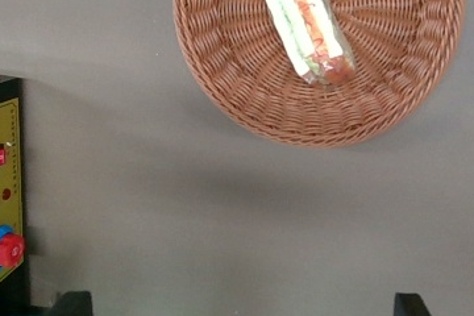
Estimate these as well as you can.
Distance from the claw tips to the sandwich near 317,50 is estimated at 0.332 m.
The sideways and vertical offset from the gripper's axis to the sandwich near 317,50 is 0.044 m right and 0.079 m up.
